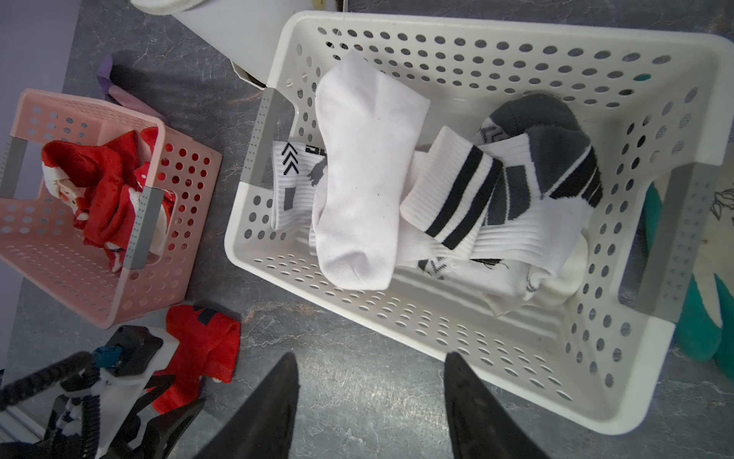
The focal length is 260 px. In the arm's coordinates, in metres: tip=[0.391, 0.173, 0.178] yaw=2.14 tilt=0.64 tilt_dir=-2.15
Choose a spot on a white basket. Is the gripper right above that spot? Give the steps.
White basket: at (476, 32)
Spot straight below the gripper: (415, 303)
Gap right in the image ≈ 0.050 m
Gap up in the image ≈ 0.180 m
Image right, in the arm's axes = (cos(yaw), sin(yaw)) = (cos(2.14), sin(2.14)) = (-0.539, 0.842)
Image up, in the arm's axes = (-sin(yaw), cos(yaw)) = (-0.842, -0.539)
Move = gap right × image right + gap up × image up = 0.050 × (-0.539, 0.842) + 0.180 × (-0.842, -0.539) = (-0.179, -0.055) m
Goal = tip + move = (0.391, 0.173) + (-0.179, -0.055) = (0.212, 0.118) m
Length of the move = √((-0.179)² + (-0.055)²) = 0.187 m
Lined up (within 0.02 m)? 0.187 ≥ 0.02, so no
